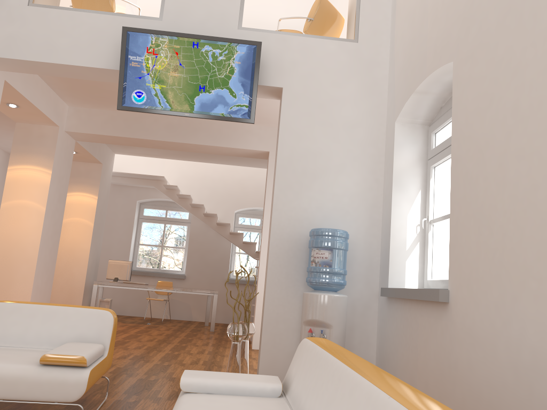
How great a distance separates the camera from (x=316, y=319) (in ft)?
13.7

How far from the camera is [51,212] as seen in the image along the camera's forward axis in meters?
7.03

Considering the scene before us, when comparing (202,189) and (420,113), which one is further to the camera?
(202,189)

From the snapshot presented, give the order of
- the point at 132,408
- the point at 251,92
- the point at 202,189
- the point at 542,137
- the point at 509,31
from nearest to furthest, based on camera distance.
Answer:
the point at 542,137 < the point at 509,31 < the point at 132,408 < the point at 251,92 < the point at 202,189

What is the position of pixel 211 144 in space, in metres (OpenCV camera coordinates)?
(-0.97, -0.93, 7.36)

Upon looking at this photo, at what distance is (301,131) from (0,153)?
331 inches

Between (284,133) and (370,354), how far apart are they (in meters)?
2.36

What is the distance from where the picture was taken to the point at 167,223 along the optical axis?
11.4m

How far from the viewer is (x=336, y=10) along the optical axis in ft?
17.0

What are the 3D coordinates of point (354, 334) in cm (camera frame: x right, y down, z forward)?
(79, 127, 462)

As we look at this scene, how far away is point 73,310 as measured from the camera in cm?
343

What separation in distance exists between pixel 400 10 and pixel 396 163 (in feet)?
5.32

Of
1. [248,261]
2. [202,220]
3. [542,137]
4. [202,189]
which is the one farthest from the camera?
[248,261]

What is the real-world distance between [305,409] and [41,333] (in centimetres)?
219

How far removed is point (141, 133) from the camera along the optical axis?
7309mm

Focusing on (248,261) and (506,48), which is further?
(248,261)

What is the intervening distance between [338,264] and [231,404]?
2.26 metres

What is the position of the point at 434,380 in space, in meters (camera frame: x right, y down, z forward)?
(1.09, 1.20, 3.22)

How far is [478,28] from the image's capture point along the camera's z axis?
3.05 meters

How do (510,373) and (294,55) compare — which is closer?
(510,373)

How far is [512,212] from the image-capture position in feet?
8.04

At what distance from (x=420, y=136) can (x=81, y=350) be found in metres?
3.53

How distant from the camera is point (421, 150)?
183 inches
